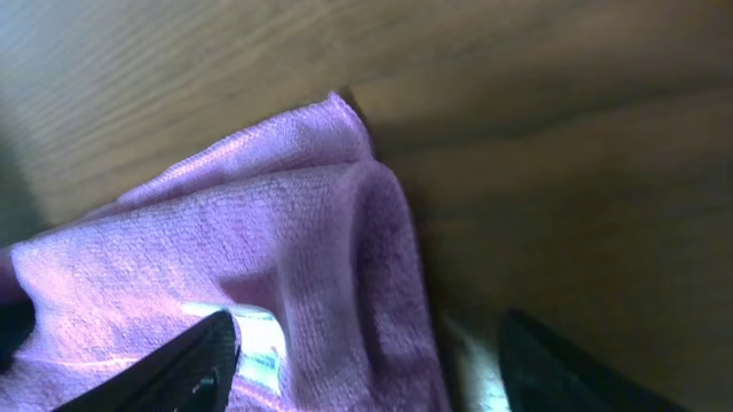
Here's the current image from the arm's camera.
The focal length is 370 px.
the cloth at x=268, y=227 in-plane gripper correction (cm; use signs: + is right and down): -2.9, -1.8
forward end effector travel left to the cloth (cm): 2.8
